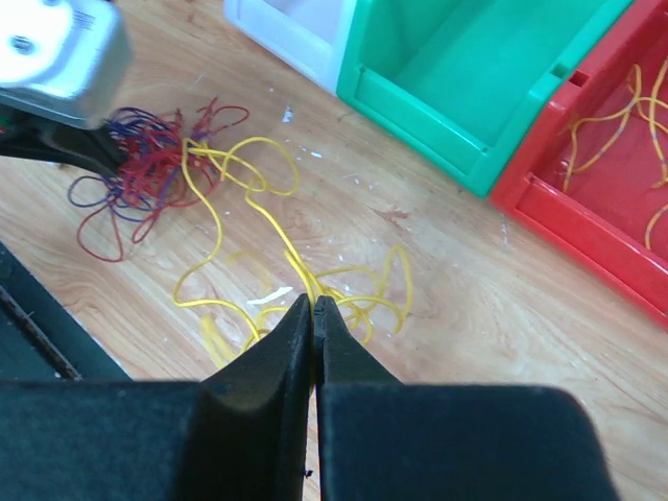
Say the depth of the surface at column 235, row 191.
33.8 centimeters
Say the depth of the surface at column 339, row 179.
31.7 centimeters
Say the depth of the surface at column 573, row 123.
24.2 centimeters
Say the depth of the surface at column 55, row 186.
39.0 centimeters
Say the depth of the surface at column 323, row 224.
31.3 centimeters
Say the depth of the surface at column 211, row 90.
36.6 centimeters
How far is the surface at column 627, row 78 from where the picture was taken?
27.4 centimeters
